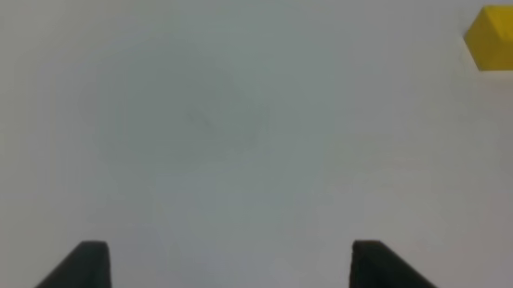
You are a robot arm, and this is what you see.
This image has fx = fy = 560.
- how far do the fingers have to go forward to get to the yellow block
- 35.7 centimetres
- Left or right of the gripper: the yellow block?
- right
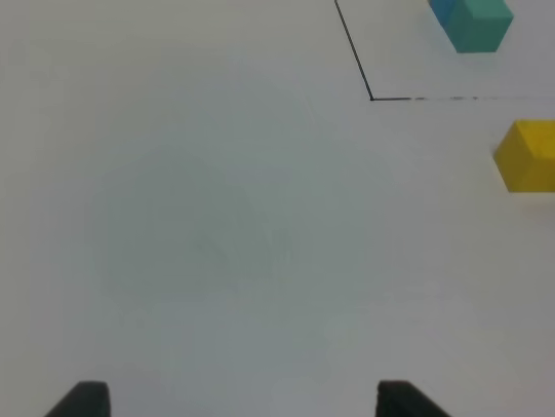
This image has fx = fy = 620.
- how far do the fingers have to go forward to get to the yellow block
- 36.0 centimetres
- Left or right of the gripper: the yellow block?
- right
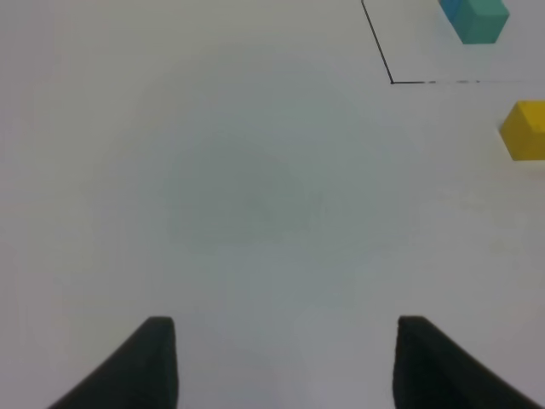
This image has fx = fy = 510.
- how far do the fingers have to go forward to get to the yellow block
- 35.7 centimetres
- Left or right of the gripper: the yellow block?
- right
